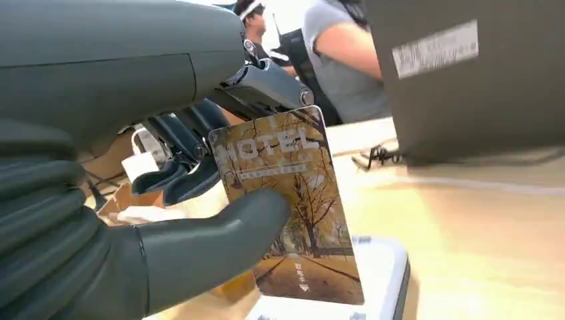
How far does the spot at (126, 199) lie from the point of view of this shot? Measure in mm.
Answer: 346 mm
